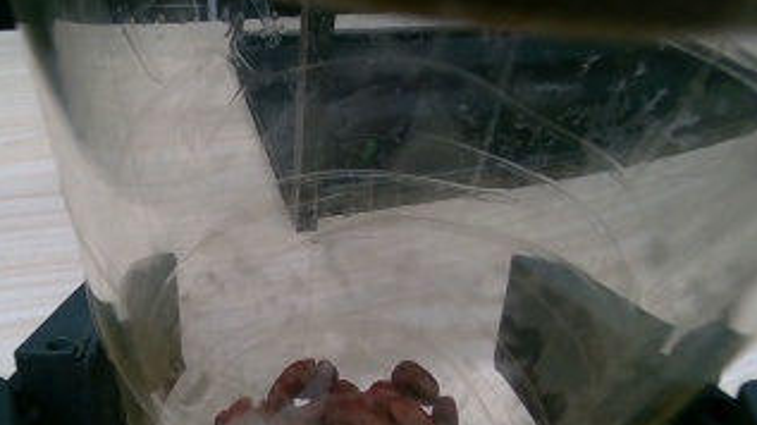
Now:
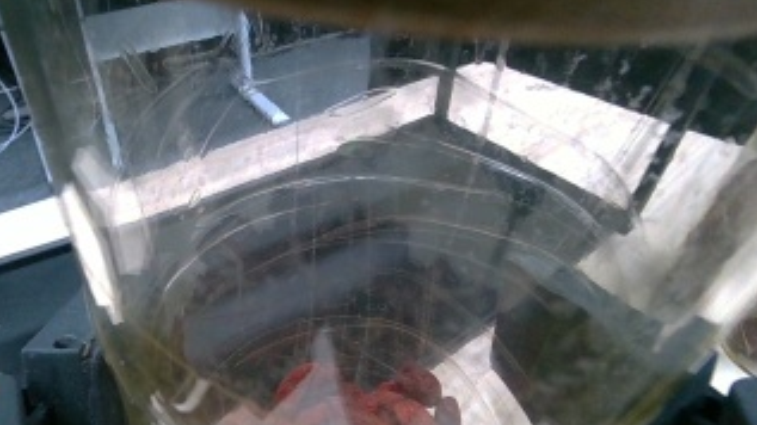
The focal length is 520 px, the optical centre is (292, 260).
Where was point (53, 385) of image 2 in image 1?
on the gripper
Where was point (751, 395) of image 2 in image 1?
on the gripper
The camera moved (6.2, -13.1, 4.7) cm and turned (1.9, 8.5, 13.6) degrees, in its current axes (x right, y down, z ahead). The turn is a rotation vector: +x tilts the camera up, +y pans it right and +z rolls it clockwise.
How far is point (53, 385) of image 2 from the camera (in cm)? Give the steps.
In image 1: it moves with the camera, so can't triangulate
Depth ≈ 7.2 cm
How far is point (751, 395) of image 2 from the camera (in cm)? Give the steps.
In image 1: it moves with the camera, so can't triangulate
Depth ≈ 6.6 cm
